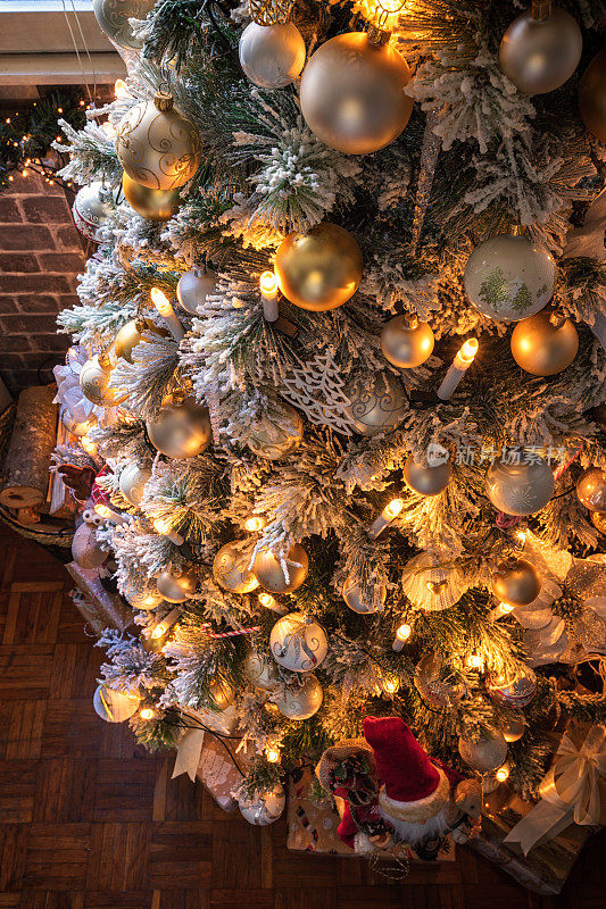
Roughly how far is the red santa hat at [405, 772] from the white matte bauble at [509, 277] in the actual scene? Answer: roughly 84.1 cm
How far back from the lens is the red santa hat? Answer: roughly 129.8 cm
What's the depth of the santa claus figurine in this frame? Answer: roughly 131.7 cm
What's the 3D distance the gold christmas ball ornament at [356, 93] to the white electric candle light at [458, 368]? Answer: roughly 29.3 cm
depth of the white matte bauble at [509, 277] Answer: roughly 73.7 cm
How far back from the lens is the gold christmas ball ornament at [356, 93]? Answer: roughly 67.1 cm
depth from camera for the white electric candle light at [458, 368] Answer: roughly 86.0 cm
please estimate depth for the point at [150, 200] Answer: roughly 86.3 cm
